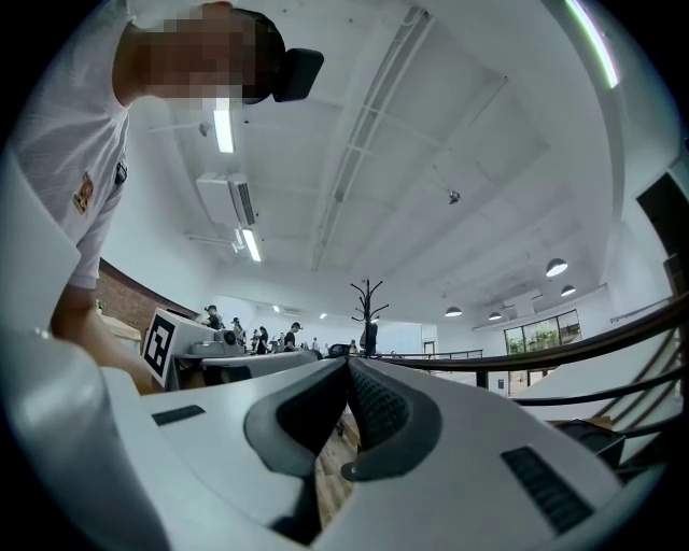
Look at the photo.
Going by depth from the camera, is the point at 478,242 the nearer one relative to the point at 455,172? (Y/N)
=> N
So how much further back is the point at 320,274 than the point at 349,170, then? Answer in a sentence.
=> The depth of the point at 320,274 exceeds that of the point at 349,170 by 3.47 m.
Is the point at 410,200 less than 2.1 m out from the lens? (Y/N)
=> N
